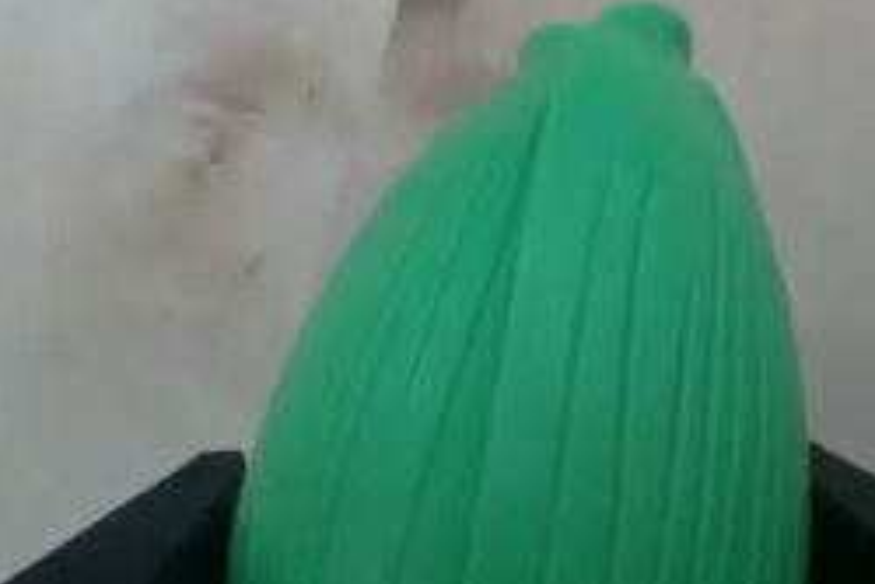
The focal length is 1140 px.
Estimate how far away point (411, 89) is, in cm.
13.5
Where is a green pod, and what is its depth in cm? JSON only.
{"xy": [523, 543], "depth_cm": 7.4}
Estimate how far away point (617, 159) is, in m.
0.08
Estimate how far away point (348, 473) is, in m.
0.08
